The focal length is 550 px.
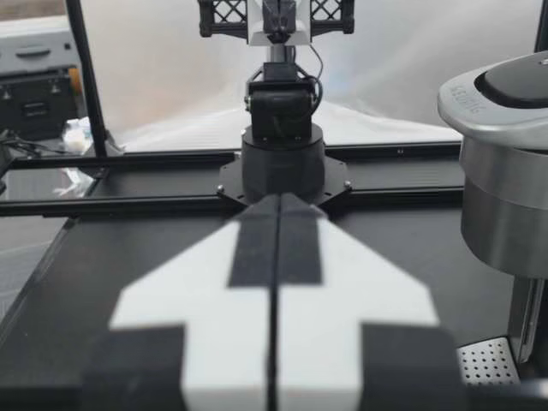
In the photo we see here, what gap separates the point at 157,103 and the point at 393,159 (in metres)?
0.43

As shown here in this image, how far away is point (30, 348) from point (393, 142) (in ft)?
2.21

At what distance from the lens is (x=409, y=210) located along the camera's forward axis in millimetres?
791

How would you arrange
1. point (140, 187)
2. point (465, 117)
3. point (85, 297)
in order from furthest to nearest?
point (140, 187) → point (85, 297) → point (465, 117)

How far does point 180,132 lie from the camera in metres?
1.02

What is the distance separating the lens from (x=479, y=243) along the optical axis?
0.35 meters

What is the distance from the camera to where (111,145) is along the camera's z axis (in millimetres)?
1002

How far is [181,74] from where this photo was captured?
97.0cm

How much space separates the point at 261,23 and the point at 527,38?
0.46 meters

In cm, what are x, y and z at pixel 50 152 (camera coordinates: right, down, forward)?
(-42.5, -11.7, 105.0)

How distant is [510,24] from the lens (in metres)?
0.83

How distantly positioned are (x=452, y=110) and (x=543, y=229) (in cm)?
8.9

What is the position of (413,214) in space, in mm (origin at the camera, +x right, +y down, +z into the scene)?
(203, 1, 777)

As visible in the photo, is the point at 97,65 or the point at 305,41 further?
the point at 97,65

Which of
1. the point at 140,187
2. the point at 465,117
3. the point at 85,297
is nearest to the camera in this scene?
the point at 465,117

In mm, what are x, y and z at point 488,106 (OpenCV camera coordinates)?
(114, -56, 286)

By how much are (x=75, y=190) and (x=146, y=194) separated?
0.435 ft

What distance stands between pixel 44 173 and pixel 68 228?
239 mm

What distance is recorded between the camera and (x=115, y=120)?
99.1cm

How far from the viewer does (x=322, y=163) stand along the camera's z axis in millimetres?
800

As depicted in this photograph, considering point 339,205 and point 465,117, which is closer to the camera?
point 465,117

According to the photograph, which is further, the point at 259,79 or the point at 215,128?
the point at 215,128

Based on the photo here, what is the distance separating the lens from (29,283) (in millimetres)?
660
